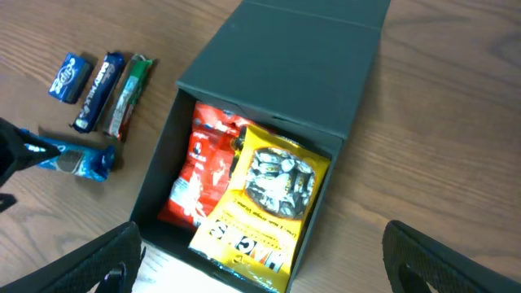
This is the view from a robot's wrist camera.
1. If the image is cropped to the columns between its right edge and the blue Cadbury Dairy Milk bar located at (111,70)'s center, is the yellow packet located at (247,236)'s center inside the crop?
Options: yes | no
yes
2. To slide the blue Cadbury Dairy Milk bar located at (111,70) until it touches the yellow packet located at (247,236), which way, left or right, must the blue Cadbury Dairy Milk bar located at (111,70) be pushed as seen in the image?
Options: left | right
right
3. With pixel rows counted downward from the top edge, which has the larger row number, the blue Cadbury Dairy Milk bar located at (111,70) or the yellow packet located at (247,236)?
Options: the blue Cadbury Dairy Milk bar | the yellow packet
the yellow packet
